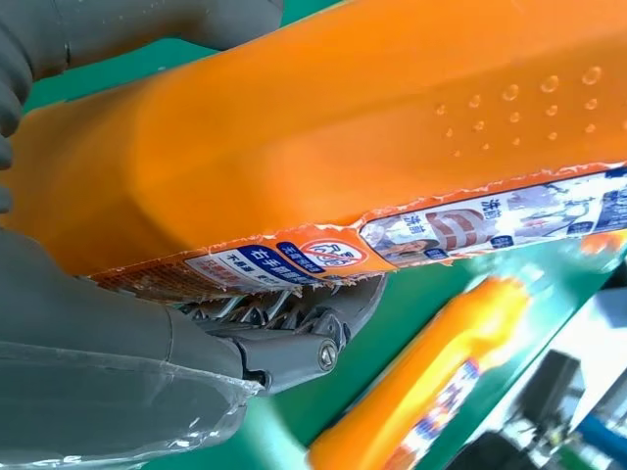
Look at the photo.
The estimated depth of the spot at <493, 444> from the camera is 66.3 cm.
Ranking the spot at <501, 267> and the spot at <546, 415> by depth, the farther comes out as the spot at <546, 415>.
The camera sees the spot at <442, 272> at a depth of 42.4 cm.
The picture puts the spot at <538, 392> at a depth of 67.9 cm.
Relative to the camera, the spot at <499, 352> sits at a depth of 40.4 cm.
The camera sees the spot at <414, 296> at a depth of 41.5 cm.
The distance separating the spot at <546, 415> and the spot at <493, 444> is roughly 9.5 cm.
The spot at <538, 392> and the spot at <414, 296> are 41.8 cm apart.
